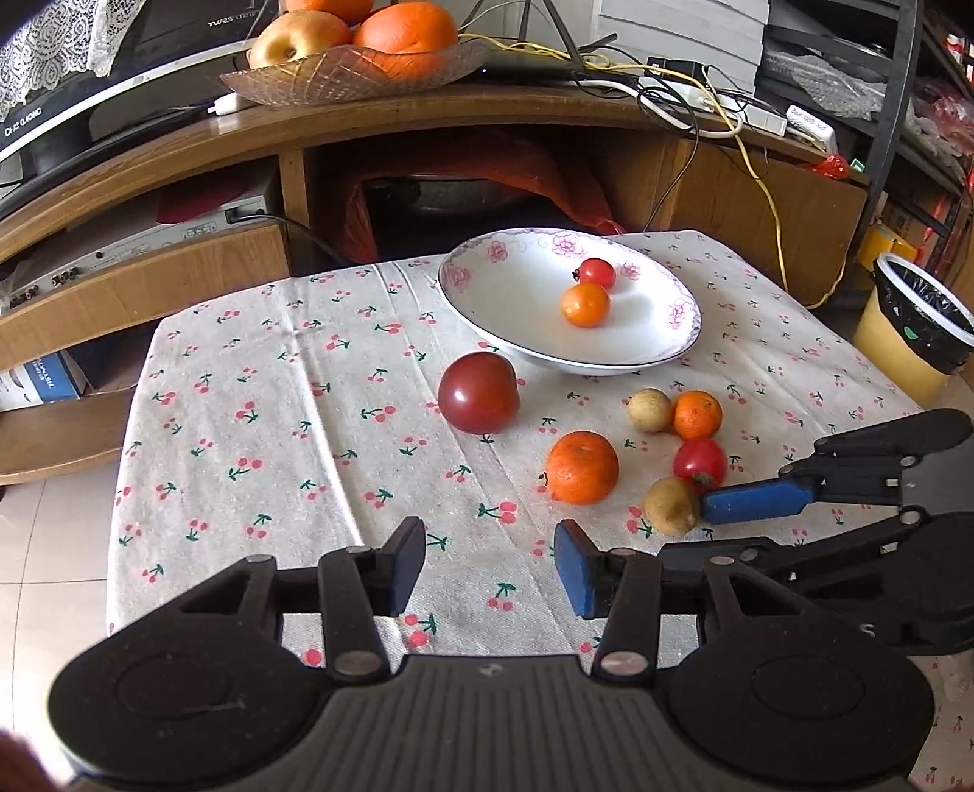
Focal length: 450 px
Question: Is it the small mandarin at (x=697, y=415) or the cherry tomato at (x=597, y=273) that's closer to the camera? Reply in plain English.
Answer: The small mandarin.

Question: I'm wondering whether the dark red tomato at (x=478, y=392) is less wide than 3 centimetres.
Answer: No

Question: Work out how far the dark red tomato at (x=478, y=392) is from the camera's viewpoint. Reply in plain English.
Answer: It's 21.6 centimetres away.

Question: If you measured straight from the dark red tomato at (x=478, y=392) to the cherry tomato at (x=597, y=273) with a ruler, what would you get? Reply in plain English.
Answer: 17.0 centimetres

Question: camera to the wooden TV stand at (x=183, y=153) distance pls
Reply in plain English.
Answer: I'd estimate 22.6 centimetres.

Question: What is the Euclidean distance between the small mandarin at (x=697, y=415) and the wooden TV stand at (x=183, y=153)? Reply in plain English.
Answer: I get 38.6 centimetres.

